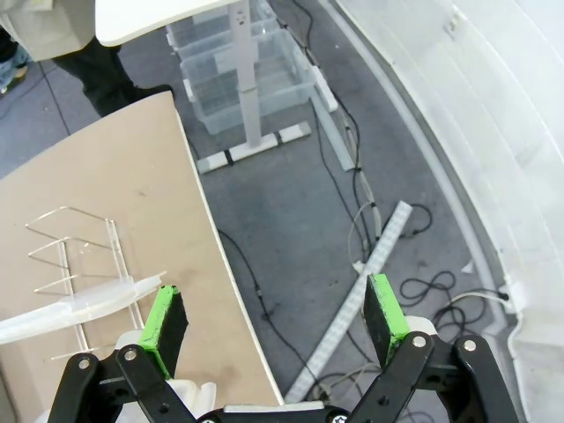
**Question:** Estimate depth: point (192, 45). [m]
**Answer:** 1.35

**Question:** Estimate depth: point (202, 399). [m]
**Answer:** 0.30

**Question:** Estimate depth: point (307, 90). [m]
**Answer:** 1.40

